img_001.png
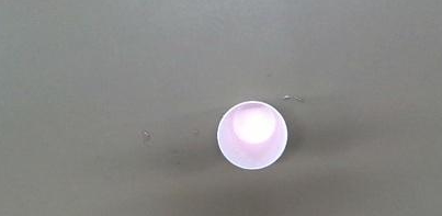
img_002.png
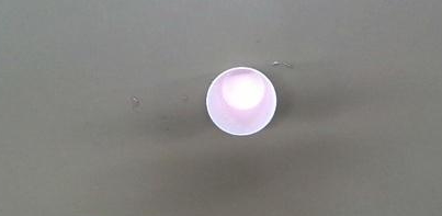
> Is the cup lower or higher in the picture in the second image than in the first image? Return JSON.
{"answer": "higher"}
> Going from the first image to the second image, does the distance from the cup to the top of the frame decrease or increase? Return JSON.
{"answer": "decrease"}
